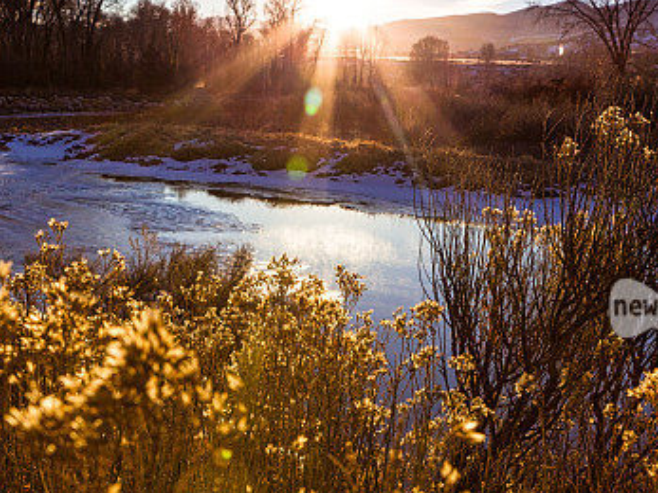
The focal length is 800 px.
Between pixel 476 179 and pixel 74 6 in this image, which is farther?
pixel 74 6

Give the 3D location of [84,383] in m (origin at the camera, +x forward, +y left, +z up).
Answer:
(1.16, 0.37, -0.21)

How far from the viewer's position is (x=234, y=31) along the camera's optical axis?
2610 inches

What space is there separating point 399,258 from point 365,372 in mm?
9726

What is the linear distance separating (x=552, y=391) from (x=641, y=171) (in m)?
1.56

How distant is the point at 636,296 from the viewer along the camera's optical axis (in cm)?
541

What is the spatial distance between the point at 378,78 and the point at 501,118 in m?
16.4

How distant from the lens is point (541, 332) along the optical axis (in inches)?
207

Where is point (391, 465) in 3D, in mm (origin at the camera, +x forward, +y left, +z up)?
(2204, -173, -614)

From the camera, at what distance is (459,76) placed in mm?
61640

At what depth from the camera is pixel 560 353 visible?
5.24 metres

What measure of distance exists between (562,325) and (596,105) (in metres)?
2.07

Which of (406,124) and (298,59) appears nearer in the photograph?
(406,124)

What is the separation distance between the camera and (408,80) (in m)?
54.8

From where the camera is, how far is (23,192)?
18457 millimetres

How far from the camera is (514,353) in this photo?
542 centimetres

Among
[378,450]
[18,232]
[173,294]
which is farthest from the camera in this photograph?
[18,232]

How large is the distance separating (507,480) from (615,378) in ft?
6.71

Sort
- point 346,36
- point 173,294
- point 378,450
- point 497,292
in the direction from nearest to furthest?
point 378,450
point 497,292
point 173,294
point 346,36

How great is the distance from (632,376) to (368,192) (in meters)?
16.0

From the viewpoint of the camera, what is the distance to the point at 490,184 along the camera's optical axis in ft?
17.4

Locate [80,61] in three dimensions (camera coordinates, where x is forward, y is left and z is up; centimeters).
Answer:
(5871, 1836, 1354)

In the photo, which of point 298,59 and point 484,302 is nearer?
point 484,302
